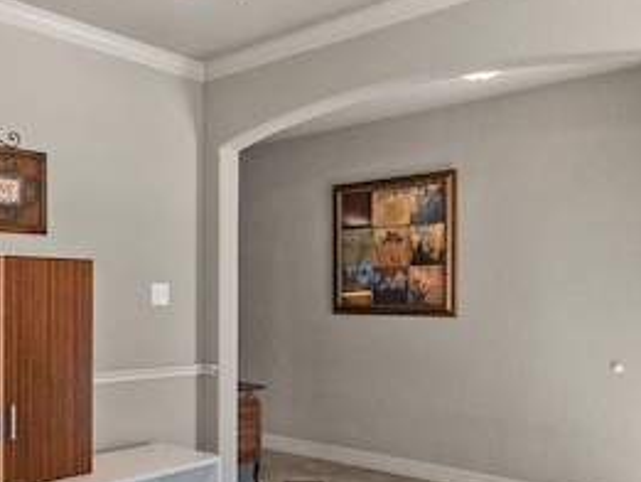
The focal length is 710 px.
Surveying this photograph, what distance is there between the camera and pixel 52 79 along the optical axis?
3.47 m

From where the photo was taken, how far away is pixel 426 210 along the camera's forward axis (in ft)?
17.0

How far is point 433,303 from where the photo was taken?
5149mm

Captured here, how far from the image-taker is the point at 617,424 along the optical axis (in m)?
4.44

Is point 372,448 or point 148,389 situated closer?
point 148,389

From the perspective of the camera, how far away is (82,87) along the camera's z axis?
362 centimetres

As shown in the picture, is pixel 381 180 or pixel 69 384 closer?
pixel 69 384

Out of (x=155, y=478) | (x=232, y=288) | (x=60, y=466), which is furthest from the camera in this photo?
(x=232, y=288)

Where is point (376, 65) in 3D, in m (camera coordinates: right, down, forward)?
(0.25, -0.84, 3.57)

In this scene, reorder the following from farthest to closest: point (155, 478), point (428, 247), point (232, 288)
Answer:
point (428, 247) > point (232, 288) > point (155, 478)

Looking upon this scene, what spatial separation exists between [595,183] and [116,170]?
9.33ft

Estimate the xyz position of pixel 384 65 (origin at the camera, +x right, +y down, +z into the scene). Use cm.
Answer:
(28, -83, 354)

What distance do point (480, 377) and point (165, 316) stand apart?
86.5 inches

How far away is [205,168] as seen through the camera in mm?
4256

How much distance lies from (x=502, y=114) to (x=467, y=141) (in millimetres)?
275

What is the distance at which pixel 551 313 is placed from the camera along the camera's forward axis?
185 inches

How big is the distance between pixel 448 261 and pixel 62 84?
2.83 metres

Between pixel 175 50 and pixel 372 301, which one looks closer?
pixel 175 50

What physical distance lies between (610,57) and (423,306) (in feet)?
8.27

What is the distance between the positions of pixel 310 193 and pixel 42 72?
8.96ft

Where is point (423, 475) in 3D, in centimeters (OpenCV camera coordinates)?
(70, 166, 512)

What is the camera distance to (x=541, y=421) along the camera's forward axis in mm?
4678

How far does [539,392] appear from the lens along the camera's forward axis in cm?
471
